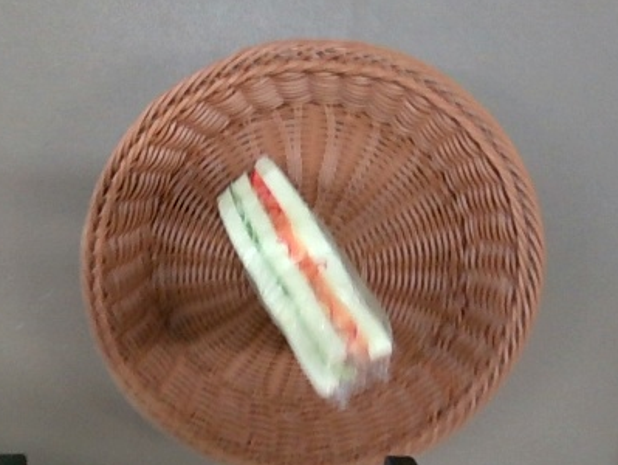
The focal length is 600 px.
Q: Tell me the distance between the camera and point [381, 233]. I need it in m. Tell me briefly.
A: 0.420 m.
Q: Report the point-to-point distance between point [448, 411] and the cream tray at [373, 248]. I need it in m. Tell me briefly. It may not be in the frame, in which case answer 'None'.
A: None
Q: Say how far point [42, 391] is from point [513, 96]. I need it in m. Tell me briefly.
A: Close to 0.407 m.
Q: Give a pixel on the round reddish-brown woven basket, and its distance along the optical axis in m. It may not be in the frame, in which case answer 'None'.
A: [161, 357], 0.421 m
Q: Does this frame include the sandwich? (yes/no)
A: Yes
